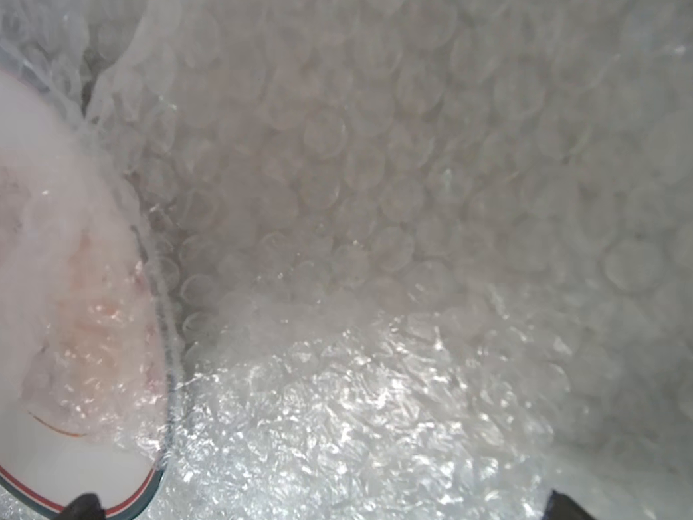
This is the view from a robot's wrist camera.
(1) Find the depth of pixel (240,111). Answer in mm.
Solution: 119 mm
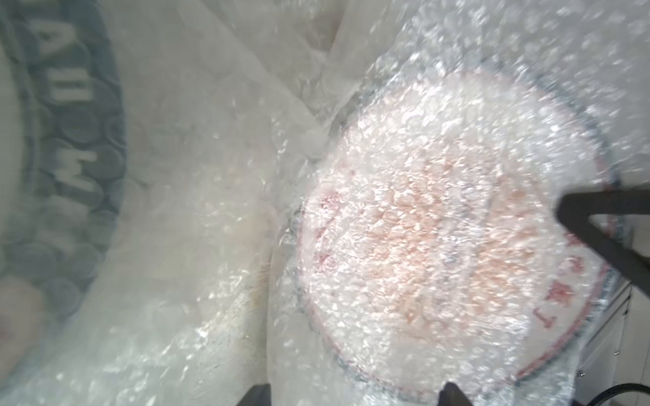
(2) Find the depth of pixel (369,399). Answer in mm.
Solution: 191 mm
